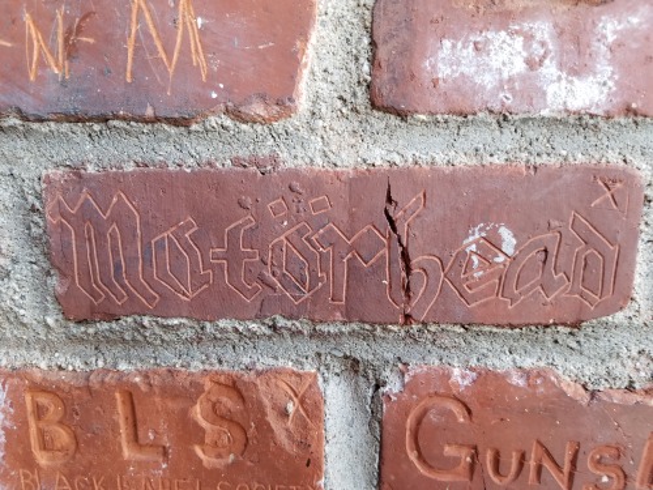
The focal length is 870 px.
Q1. Estimate how far from the lens the red brick at (348, 245) is.
A1. 0.302 metres

Q2. Estimate how far the red brick at (348, 245) lies from the spot at (191, 187) in the physical scene.
A2. 0.058 metres

Q3. How far is the spot at (191, 187) from where the picture was taken?
A3. 0.303 metres

Q4. If I'm looking through this camera, how far away is the spot at (21, 416)?
A4. 0.326 metres

Q5. What's the straight distance from the spot at (192, 230) over to the spot at (506, 363)?
A5. 0.121 metres

Q6. The spot at (506, 363) is less than 0.2 metres from camera, true? Answer yes or no.
A6. no

Q7. Find the distance between the spot at (192, 230) and the camera.
A7. 0.305 metres

